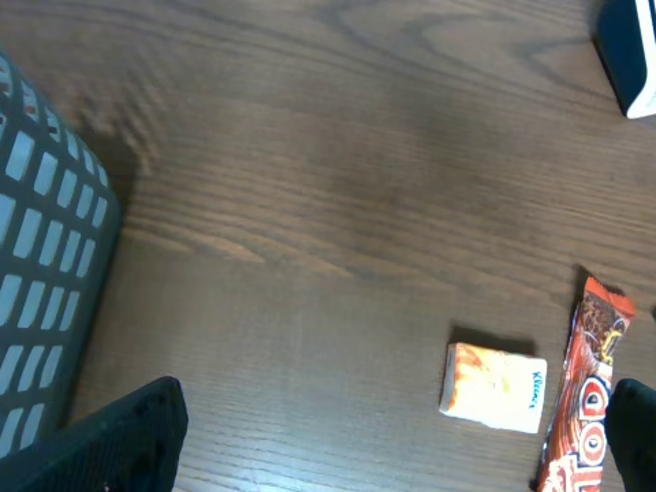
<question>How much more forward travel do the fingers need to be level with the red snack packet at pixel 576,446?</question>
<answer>~160 millimetres</answer>
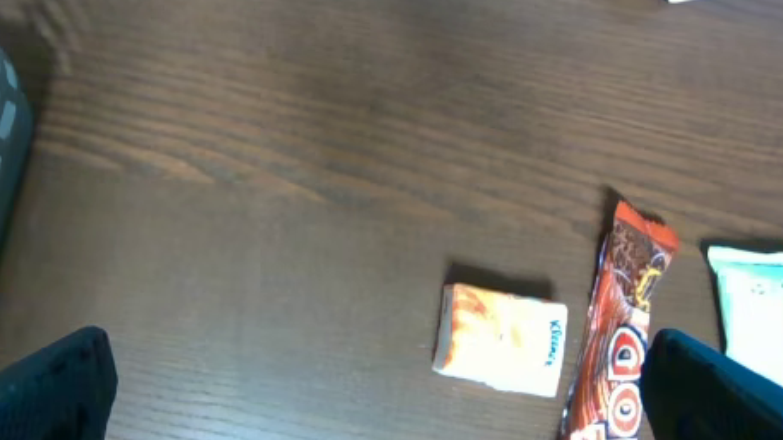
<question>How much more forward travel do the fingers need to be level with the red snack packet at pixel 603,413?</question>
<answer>~161 millimetres</answer>
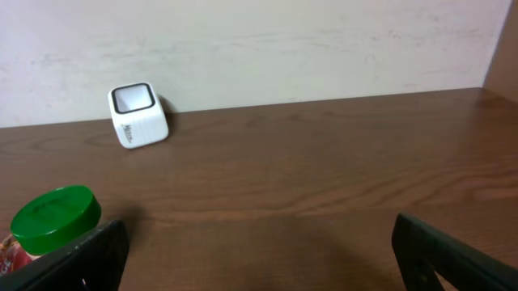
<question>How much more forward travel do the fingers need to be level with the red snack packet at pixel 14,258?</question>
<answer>~123 millimetres</answer>
